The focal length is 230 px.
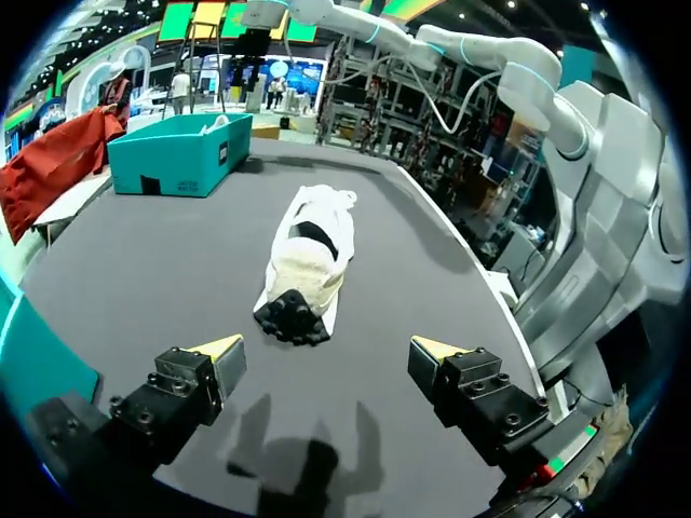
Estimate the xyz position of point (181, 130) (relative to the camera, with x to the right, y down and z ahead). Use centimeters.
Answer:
(-55.8, -45.9, 57.7)

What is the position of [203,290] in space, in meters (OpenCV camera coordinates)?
(-0.172, 0.041, 0.254)

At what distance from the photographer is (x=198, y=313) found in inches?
9.00

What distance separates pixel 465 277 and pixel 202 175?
575 mm

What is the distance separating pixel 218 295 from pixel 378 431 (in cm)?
24.0

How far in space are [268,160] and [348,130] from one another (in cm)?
210.0

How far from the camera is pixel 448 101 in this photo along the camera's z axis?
183.4 centimetres

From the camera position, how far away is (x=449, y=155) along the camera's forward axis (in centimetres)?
248.8

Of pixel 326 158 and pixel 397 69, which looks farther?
pixel 397 69

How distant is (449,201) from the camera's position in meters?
2.729

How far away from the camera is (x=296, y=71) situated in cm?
436.6

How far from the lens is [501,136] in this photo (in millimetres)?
2245

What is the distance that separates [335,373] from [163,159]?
19.60 inches

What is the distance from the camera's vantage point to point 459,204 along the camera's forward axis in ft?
9.905

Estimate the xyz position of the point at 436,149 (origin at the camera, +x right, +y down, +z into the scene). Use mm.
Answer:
(1187, -1315, 2353)

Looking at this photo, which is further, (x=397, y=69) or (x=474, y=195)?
(x=474, y=195)

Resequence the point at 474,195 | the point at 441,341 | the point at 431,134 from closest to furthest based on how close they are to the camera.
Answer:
1. the point at 441,341
2. the point at 431,134
3. the point at 474,195

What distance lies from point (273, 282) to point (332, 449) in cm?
16.8

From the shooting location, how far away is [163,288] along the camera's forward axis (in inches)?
9.27

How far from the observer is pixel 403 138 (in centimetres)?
227.9

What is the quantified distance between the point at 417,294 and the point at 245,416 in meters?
0.292

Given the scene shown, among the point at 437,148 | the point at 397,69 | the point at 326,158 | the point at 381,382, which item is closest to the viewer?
the point at 381,382

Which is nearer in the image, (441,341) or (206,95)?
(441,341)
